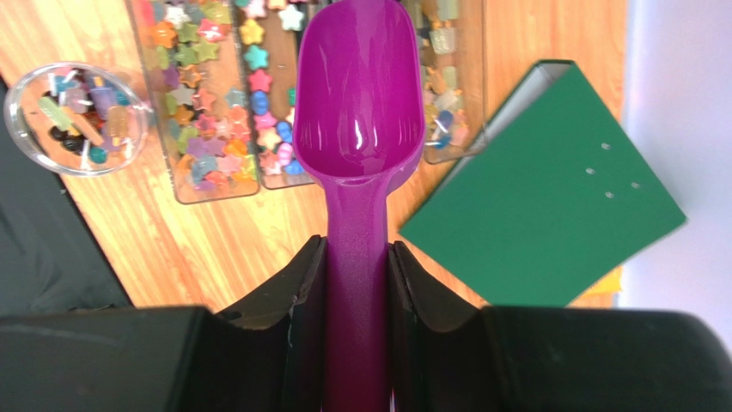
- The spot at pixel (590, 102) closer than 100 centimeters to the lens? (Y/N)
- Y
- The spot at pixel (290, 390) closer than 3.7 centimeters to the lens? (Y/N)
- N
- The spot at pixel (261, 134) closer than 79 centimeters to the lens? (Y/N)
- Y
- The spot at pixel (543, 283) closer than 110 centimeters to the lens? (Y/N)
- Y
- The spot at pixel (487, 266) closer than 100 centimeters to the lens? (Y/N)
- Y
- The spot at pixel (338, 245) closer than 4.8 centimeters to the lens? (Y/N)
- N
